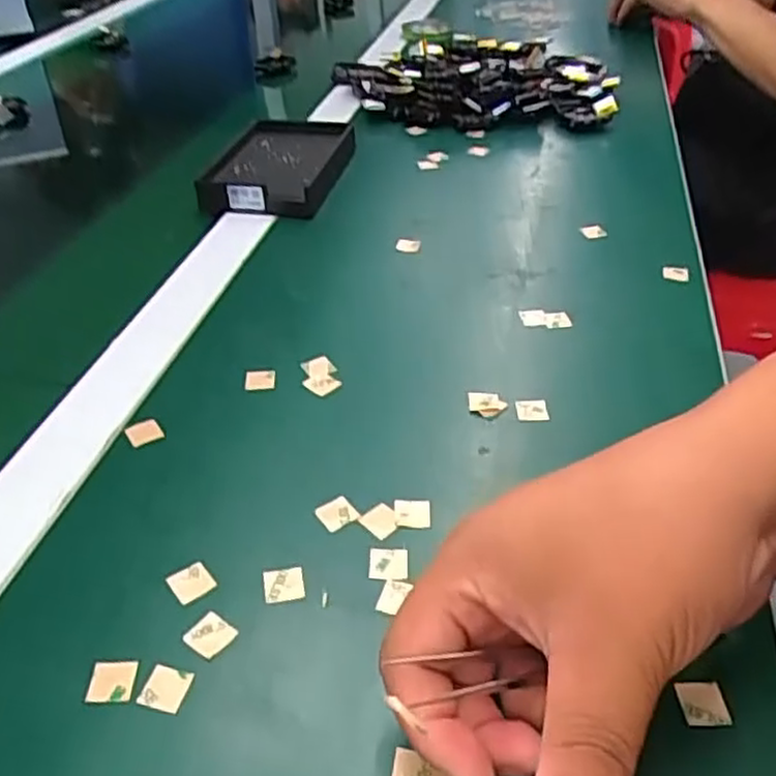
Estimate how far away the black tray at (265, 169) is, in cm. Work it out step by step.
Edge pixels: (196, 180), (335, 184)
Actual span ≈ 11.2 cm
Span in pixels = √((335 - 196)² + (184 - 180)²) = 139 px
Focal length ≈ 770 px
Depth = focal length × actual span / span in pixels = 770 × 11.2 / 139 = 62.0 cm
